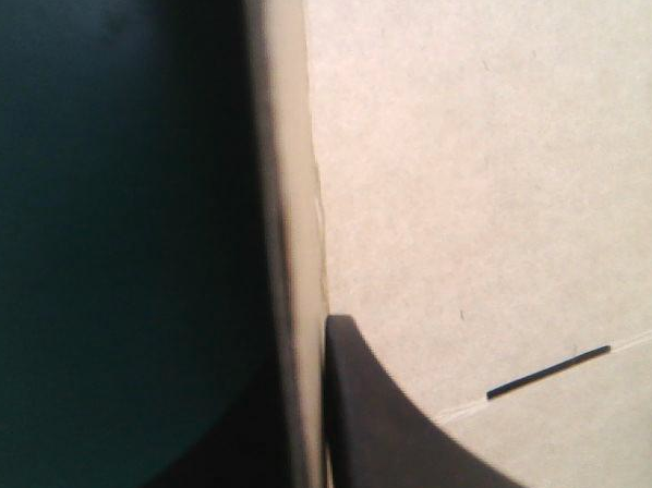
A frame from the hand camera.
| point column 465, row 202 z-depth | 0.184 metres |
| nearest pick (point column 342, row 69, point column 650, row 417) | point column 342, row 69 |
| camera depth of point column 532, row 369 | 0.223 metres |
| depth to point column 143, row 211 | 0.143 metres |
